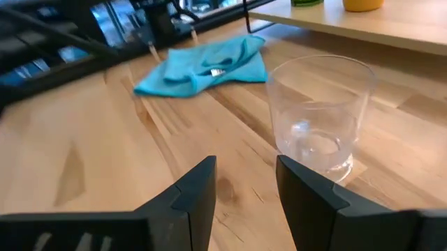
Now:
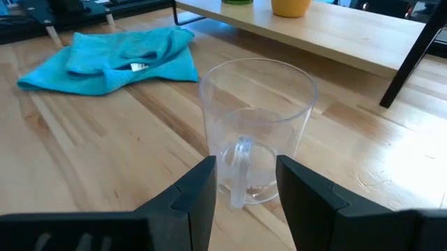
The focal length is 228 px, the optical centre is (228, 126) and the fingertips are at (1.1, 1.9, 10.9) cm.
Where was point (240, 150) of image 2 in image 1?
[303, 139]
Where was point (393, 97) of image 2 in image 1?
out of view
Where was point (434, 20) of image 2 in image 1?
out of view
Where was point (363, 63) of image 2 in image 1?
out of view
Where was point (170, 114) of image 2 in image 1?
[244, 111]
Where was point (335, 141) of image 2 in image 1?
[410, 134]
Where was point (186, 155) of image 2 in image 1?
[256, 143]
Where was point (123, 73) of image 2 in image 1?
[205, 78]
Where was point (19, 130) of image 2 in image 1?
[135, 123]
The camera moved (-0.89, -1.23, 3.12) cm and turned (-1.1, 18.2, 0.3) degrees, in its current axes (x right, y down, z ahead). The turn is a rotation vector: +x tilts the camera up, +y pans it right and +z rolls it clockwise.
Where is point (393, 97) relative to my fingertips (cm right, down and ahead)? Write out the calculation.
Match in image 1: out of view, so can't triangulate
Depth ≈ 25.6 cm
Right of the camera ≈ 18.7 cm
Down from the camera ≈ -3.2 cm
Offset = (right, down, depth) - fingertips = (18.7, -3.2, 25.6) - (1.1, 1.9, 10.9) = (17.6, -5.1, 14.7) cm
Would closing now pinch that exact spot? no
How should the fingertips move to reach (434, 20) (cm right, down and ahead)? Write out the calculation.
Match in image 1: out of view, so can't triangulate
Depth ≈ 20.2 cm
Right of the camera ≈ 18.4 cm
Down from the camera ≈ -9.5 cm
Offset = (right, down, depth) - fingertips = (18.4, -9.5, 20.2) - (1.1, 1.9, 10.9) = (17.3, -11.4, 9.3) cm
Would closing now pinch that exact spot? no
